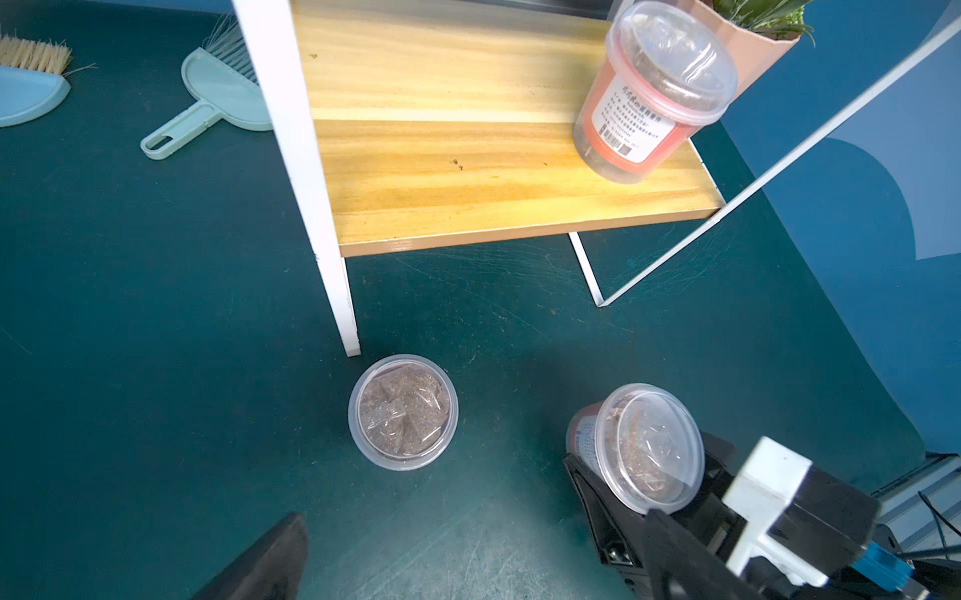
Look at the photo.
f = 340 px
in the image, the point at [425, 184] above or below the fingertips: above
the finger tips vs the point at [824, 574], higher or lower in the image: higher
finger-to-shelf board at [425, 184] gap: 160 mm
